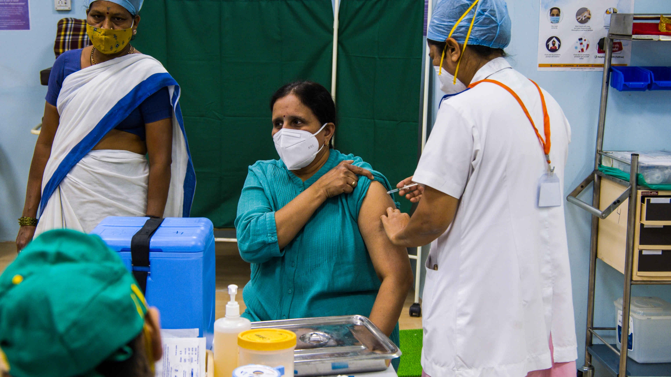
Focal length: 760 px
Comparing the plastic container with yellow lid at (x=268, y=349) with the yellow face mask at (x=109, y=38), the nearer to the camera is the plastic container with yellow lid.
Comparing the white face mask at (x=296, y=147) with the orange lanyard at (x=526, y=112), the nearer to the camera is the orange lanyard.
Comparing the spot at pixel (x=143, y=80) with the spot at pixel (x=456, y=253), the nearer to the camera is the spot at pixel (x=456, y=253).
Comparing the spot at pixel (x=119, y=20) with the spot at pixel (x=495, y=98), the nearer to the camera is the spot at pixel (x=495, y=98).
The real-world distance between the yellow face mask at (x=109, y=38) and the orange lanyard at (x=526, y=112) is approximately 1.44 m.
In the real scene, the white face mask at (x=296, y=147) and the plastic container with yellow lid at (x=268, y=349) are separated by 0.82 m, point to point.
